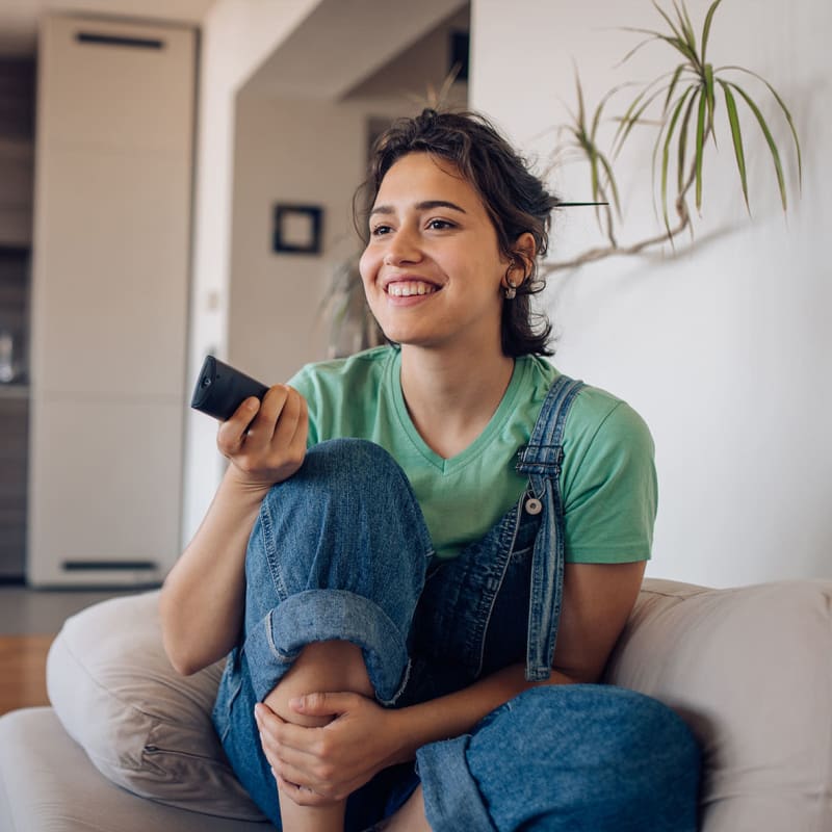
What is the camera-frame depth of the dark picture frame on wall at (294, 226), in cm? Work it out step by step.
Edge pixels: (297, 203), (297, 256)
True span parallel to the image plane ≈ 22.9 cm
Apparent span = 256 - 203 = 53 px
Focal length ≈ 1120 px
Depth = focal length * true span / apparent span = 1120 * 22.9 / 53 = 483.9 cm
